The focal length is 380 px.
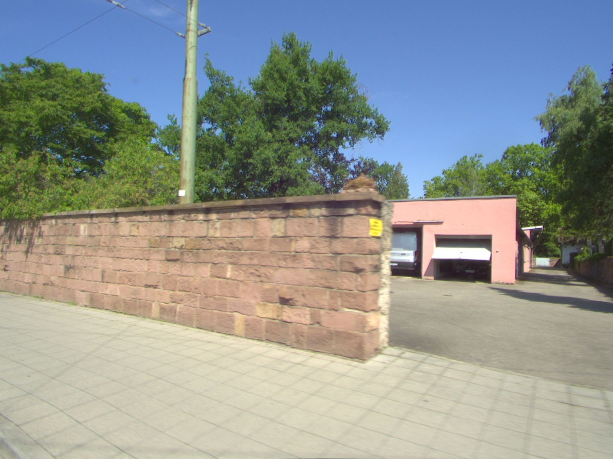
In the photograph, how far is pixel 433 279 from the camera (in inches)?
791

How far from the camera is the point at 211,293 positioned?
5908mm

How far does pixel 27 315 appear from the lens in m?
6.99

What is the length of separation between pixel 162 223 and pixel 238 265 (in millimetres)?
1934

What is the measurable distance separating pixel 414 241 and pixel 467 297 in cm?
886

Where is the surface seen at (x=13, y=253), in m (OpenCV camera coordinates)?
(-7.64, 0.60, 10.16)

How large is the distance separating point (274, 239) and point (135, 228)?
3331 millimetres

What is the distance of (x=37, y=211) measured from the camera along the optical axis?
9.39 meters

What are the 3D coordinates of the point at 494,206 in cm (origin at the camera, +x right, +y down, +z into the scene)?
(906, -107, 1775)

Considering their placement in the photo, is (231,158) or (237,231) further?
(231,158)

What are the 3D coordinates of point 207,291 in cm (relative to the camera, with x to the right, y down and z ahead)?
(-155, 94, 596)

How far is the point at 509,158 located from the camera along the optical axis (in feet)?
246

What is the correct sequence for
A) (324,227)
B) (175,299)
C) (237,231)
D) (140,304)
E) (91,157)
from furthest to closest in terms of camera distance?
(91,157) → (140,304) → (175,299) → (237,231) → (324,227)

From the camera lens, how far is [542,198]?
69.3m

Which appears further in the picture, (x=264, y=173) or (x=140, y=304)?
(x=264, y=173)

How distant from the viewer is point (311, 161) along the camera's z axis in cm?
2811

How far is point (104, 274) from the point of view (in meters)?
7.66

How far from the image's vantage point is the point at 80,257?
27.0 ft

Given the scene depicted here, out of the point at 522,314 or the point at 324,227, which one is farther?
the point at 522,314

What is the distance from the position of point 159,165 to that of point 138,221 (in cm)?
373

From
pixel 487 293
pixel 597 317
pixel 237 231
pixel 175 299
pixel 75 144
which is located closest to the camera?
pixel 237 231

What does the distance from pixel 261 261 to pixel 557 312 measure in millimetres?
8217

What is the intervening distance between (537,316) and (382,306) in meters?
3.55
